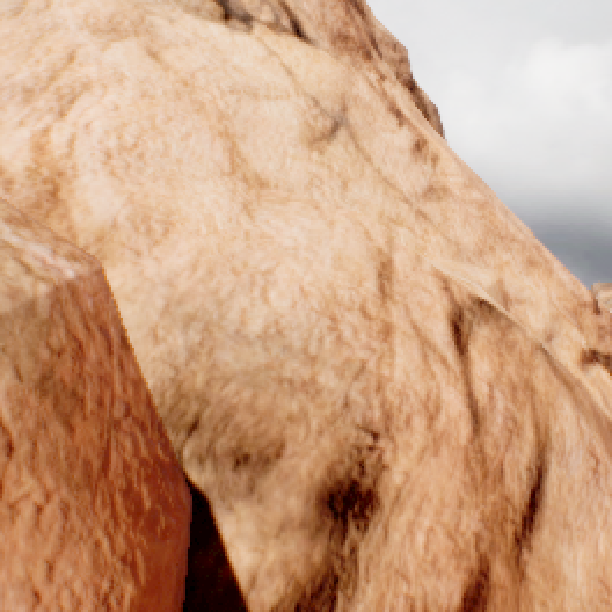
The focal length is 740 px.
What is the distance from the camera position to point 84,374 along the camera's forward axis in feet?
10.5

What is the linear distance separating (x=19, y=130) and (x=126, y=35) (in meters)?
1.89

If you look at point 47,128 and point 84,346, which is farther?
point 47,128

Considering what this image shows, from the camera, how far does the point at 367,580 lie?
4.53 metres

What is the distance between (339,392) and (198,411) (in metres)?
0.98

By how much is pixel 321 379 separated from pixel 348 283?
92 centimetres

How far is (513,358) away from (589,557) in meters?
1.56

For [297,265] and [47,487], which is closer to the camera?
[47,487]

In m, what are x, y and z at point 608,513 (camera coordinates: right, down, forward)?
(2.38, 1.58, 5.85)

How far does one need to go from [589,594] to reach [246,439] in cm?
287

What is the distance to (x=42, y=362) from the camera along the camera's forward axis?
3.03m

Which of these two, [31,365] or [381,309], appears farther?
[381,309]

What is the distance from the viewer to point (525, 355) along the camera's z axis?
20.5 ft

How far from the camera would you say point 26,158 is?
548cm

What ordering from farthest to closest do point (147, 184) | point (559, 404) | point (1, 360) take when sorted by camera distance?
point (559, 404), point (147, 184), point (1, 360)

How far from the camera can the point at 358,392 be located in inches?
206

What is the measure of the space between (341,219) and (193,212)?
4.05ft

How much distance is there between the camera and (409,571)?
185 inches

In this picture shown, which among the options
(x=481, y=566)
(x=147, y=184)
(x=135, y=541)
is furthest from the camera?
(x=147, y=184)

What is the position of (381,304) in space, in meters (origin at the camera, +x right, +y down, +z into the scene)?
(0.61, -0.04, 5.77)

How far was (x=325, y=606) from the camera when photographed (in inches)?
172

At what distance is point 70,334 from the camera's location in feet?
10.4

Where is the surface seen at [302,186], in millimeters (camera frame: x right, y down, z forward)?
(-7, -1177, 7089)
